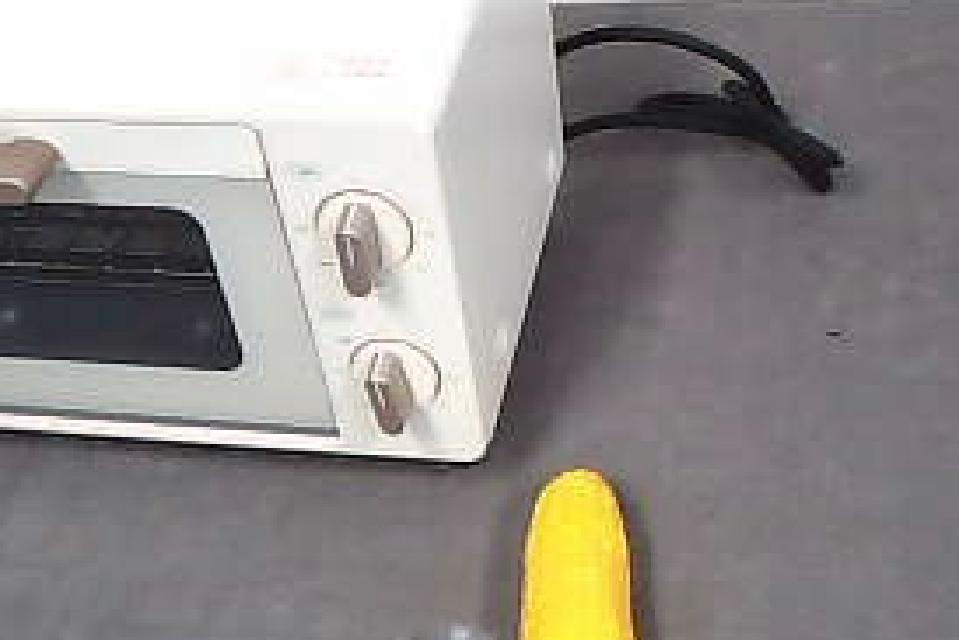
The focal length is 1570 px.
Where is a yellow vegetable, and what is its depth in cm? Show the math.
Pixel: (579, 627)
Edge pixels: (523, 612), (631, 612)
Span in the image = 631 - 523 = 108 px
Physical span ≈ 4.1 cm
Distance = focal length · physical span / span in the image = 1570 · 4.1 / 108 = 59.6 cm
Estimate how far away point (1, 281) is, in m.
0.642
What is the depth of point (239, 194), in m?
0.573
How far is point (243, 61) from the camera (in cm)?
56.9
